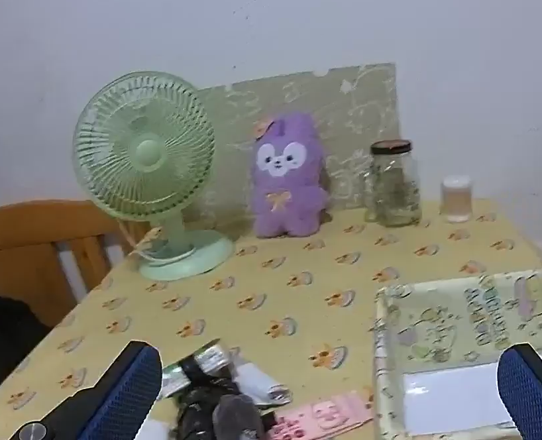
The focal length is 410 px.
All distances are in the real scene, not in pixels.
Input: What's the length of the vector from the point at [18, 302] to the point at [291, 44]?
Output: 34.2 inches.
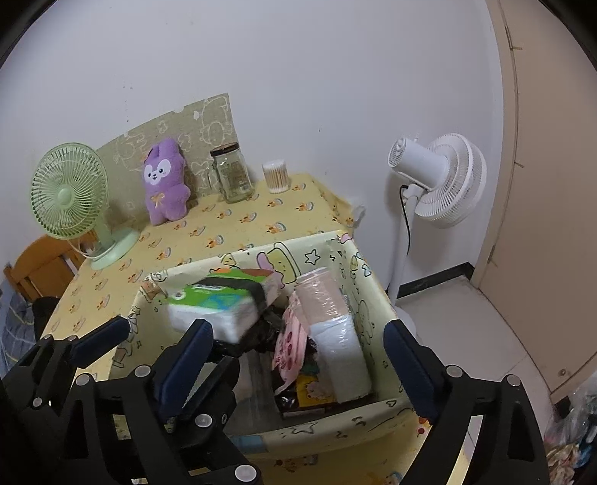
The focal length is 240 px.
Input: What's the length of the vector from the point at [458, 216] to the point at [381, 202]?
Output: 12.6 inches.
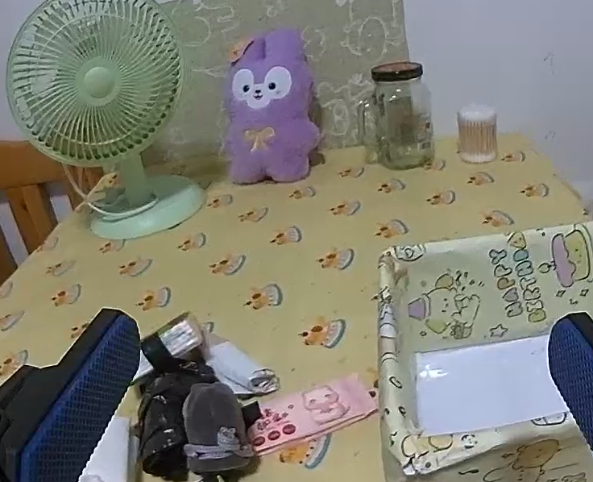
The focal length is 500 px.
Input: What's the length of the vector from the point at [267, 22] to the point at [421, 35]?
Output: 9.6 inches.
